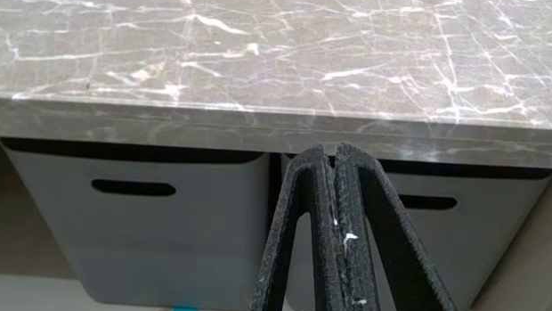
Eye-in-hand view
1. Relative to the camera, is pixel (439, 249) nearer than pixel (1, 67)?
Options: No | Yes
No
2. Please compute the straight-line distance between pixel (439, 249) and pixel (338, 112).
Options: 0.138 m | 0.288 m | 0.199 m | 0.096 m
0.288 m
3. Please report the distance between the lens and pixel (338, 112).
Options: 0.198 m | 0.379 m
0.379 m
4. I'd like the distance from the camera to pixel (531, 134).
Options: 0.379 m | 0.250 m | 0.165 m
0.379 m
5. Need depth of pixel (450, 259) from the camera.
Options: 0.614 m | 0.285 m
0.614 m
